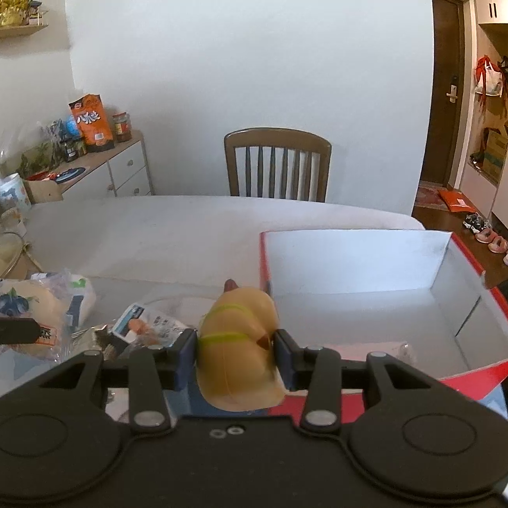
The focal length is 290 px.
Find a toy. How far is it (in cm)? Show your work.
Location: (239, 352)
Edges: (197, 349), (271, 342)
Span in pixels = sqrt((271 - 197)**2 + (349 - 342)**2) = 74 px
True span ~ 3.3 cm
Depth = focal length * true span / span in pixels = 290 * 3.3 / 74 = 12.9 cm
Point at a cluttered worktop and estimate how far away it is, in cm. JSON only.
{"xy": [172, 231], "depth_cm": 56.8}
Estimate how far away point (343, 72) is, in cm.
91.1
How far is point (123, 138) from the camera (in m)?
1.161
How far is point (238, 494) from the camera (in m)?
0.038
